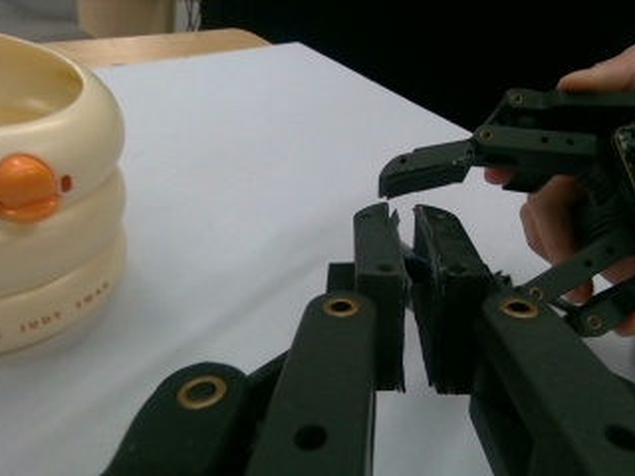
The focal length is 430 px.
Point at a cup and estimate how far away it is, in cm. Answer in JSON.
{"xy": [16, 229], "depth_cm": 14.7}
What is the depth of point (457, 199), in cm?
39.2
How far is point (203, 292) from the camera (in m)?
0.233
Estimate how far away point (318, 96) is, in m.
0.476
